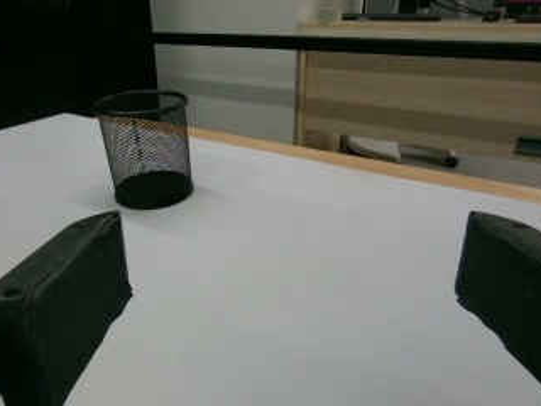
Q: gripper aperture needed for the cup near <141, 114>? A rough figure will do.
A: roughly 8 cm
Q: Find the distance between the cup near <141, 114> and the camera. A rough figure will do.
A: I'd say 32 cm.
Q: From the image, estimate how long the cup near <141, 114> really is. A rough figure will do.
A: I'd say 13 cm.
